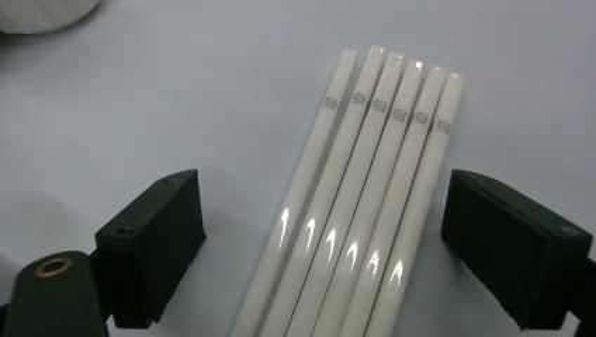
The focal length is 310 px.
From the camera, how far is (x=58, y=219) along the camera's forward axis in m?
0.104

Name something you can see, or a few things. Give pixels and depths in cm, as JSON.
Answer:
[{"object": "chopsticks", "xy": [359, 211], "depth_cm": 9.9}]

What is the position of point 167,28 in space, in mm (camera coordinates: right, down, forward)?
(-63, -68, 147)

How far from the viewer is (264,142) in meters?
0.118

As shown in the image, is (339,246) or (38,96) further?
(38,96)

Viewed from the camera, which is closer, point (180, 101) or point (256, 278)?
point (256, 278)

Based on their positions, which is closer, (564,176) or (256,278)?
(256,278)

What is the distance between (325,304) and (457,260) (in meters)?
0.046

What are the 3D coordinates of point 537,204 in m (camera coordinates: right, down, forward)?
(0.053, 0.008, 0.067)

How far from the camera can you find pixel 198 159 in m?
0.115

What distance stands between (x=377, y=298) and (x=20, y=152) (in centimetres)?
14.0

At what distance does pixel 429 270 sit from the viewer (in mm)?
96

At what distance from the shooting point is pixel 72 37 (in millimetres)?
145

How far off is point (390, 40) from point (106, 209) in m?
0.139

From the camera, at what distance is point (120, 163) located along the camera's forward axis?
4.48 inches

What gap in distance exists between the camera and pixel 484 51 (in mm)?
140

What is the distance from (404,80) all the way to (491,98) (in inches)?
1.52

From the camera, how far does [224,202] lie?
107 mm
